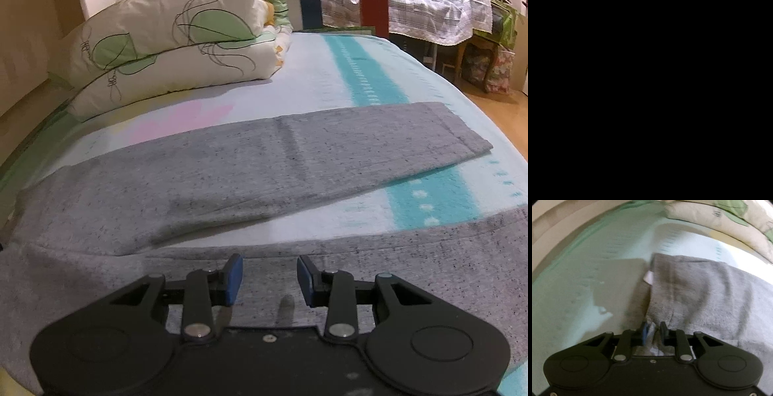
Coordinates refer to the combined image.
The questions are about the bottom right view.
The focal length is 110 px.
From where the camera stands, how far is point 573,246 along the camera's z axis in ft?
1.10

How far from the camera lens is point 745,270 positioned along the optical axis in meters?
0.28

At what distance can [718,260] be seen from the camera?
29.3cm

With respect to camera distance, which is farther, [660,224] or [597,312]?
[660,224]

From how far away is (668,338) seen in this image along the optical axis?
0.320ft

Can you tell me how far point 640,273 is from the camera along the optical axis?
0.25 meters

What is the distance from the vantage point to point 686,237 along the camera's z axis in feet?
1.14

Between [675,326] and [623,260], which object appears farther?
[623,260]

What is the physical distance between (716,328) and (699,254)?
23.0 cm

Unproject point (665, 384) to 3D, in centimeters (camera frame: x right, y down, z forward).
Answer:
(0.5, 4.0, 4.1)

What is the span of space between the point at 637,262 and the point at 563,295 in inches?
8.48

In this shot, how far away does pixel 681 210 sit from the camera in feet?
1.23

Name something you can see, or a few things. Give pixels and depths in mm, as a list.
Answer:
- white label (648, 277): 230 mm

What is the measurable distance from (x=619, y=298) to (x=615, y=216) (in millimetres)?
559

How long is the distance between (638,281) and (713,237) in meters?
0.38

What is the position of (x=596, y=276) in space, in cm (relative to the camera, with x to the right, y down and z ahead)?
(-14.5, -5.7, 24.8)

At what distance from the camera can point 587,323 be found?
0.18m

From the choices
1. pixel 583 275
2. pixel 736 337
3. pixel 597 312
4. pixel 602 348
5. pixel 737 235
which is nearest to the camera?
pixel 602 348
